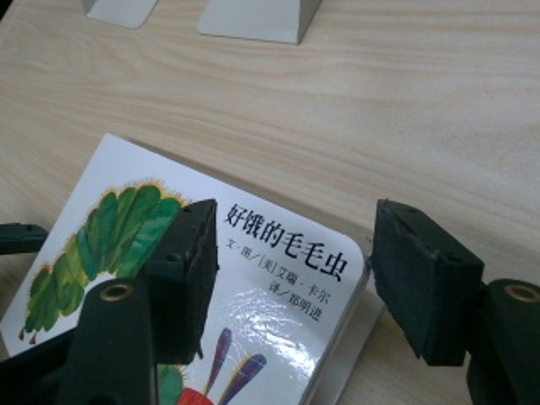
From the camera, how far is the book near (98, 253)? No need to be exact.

around 187mm

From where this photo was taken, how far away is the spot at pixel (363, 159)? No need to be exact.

around 155mm

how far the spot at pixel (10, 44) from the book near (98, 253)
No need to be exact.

around 325mm

